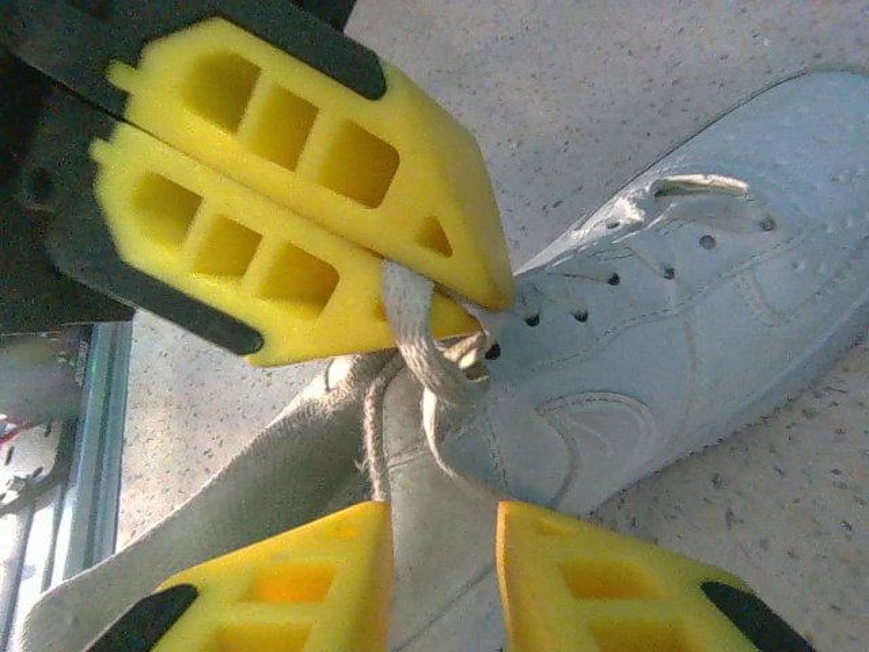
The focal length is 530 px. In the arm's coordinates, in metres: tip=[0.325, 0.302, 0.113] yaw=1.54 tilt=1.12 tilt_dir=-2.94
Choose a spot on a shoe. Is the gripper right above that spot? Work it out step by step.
Shoe: at (693, 304)
Where the gripper would land: (585, 604)
Error right in the picture ≈ 0.052 m
Error up in the picture ≈ 0.055 m
Picture right, in the arm's axes = (cos(yaw), sin(yaw)) = (cos(1.54), sin(1.54)) = (0.031, 1.000)
Picture up, in the arm's axes = (-sin(yaw), cos(yaw)) = (-1.000, 0.031)
Move = error right × picture right + error up × picture up = 0.052 × (0.031, 1.000) + 0.055 × (-1.000, 0.031) = (-0.053, 0.054) m
New position = tip + move = (0.325, 0.302) + (-0.053, 0.054) = (0.272, 0.356) m
Length of the move = √((-0.053)² + 0.054²) = 0.076 m
Lined up (within 0.02 m)? 0.076 ≥ 0.02, so no
